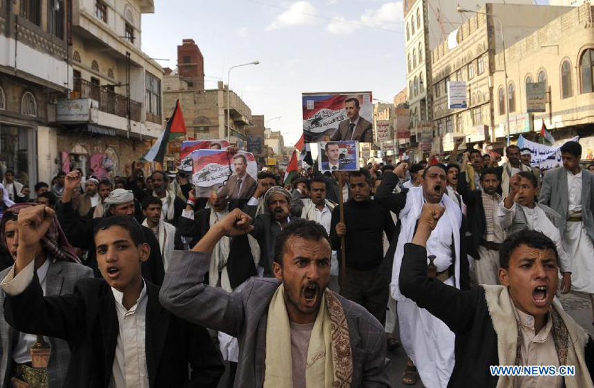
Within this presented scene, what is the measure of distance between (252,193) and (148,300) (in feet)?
10.5

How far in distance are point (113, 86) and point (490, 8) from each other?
2859 cm

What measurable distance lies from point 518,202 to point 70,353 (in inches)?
170

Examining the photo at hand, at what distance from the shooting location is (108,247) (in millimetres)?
2430

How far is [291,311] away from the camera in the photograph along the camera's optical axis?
2094 millimetres

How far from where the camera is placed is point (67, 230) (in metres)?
4.09

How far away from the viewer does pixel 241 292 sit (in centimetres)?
216

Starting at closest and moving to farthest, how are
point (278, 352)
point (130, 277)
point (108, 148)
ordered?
1. point (278, 352)
2. point (130, 277)
3. point (108, 148)

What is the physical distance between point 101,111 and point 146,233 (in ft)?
57.2

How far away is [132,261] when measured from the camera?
245cm

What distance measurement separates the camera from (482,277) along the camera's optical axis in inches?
203

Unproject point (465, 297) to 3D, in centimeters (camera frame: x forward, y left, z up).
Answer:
(225, -78, -48)

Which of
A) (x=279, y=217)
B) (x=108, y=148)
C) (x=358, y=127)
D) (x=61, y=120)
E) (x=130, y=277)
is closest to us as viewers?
(x=130, y=277)

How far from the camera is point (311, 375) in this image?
1.95 meters

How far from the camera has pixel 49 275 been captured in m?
2.67

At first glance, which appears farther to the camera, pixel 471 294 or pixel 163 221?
pixel 163 221

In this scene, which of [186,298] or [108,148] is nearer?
[186,298]

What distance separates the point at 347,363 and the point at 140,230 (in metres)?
1.31

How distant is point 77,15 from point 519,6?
109ft

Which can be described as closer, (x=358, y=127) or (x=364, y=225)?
(x=364, y=225)

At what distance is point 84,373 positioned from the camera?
212cm

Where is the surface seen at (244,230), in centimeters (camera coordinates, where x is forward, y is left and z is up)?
(223, 24, -17)

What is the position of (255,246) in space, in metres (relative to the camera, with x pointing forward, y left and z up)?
(4.81, 0.41, -0.52)
